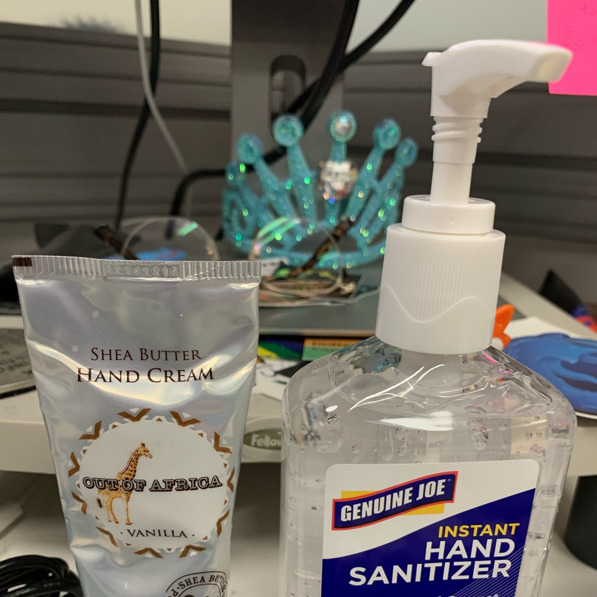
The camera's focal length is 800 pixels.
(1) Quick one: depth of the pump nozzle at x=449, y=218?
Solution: roughly 21.6 cm
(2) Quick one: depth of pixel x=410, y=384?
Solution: roughly 23.6 cm
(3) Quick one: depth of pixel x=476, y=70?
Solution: roughly 19.6 cm
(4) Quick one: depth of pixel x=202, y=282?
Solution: roughly 21.6 cm
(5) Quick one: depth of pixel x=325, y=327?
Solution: roughly 31.7 cm
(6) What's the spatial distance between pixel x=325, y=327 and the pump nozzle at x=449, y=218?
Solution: roughly 11.0 cm
